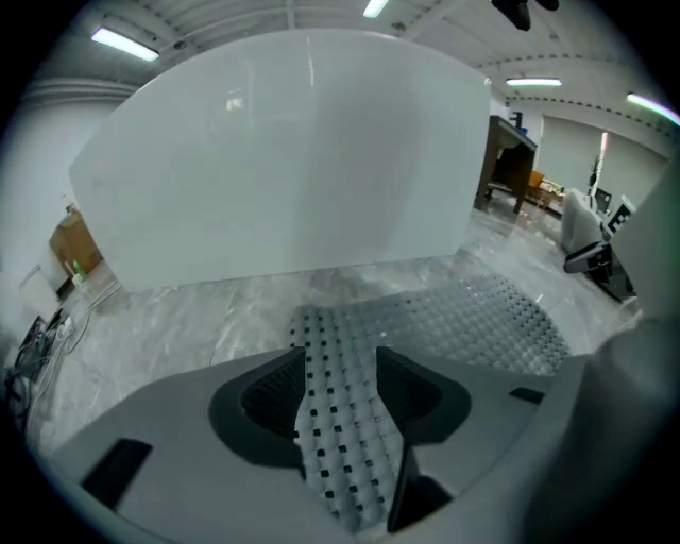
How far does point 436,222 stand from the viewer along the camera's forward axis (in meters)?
0.425

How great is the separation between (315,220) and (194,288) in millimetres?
411

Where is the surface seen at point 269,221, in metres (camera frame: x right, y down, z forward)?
(-0.169, -0.117, 0.348)

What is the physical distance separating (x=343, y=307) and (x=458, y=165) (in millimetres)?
486

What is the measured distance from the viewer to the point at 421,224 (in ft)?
1.381

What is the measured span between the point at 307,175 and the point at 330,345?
13.31 inches

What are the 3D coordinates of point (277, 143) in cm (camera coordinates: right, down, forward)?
(-12.7, -25.6, 25.9)

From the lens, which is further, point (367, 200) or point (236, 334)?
point (367, 200)

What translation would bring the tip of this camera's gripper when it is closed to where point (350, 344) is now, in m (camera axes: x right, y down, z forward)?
(0.006, 0.070, 0.146)

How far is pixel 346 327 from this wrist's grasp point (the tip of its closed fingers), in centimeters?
18.0

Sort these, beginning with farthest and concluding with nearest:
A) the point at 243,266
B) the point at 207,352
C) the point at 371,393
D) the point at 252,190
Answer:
the point at 243,266
the point at 252,190
the point at 207,352
the point at 371,393

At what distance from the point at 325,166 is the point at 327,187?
0.046 metres

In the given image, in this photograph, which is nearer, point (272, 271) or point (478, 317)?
point (478, 317)

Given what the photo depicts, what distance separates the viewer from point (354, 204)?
14.24 inches

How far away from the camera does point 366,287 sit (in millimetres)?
369

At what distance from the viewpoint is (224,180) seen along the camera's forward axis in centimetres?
27.3

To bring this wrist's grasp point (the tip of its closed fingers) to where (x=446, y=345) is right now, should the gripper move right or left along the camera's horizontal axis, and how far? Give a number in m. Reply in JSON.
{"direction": "right", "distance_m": 0.172}

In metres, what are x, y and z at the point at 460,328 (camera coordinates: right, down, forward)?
(0.226, 0.109, 0.255)

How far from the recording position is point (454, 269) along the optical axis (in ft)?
1.341

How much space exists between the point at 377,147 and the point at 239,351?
1.640ft

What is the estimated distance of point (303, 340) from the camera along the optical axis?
0.267 meters

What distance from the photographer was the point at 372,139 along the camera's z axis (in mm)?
283

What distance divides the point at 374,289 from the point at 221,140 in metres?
0.465

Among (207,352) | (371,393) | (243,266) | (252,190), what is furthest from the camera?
(243,266)

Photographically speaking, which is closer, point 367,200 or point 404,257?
point 367,200

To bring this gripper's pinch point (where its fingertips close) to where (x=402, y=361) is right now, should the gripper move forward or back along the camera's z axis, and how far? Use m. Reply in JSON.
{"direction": "back", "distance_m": 0.027}

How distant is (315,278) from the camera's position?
40.3 cm
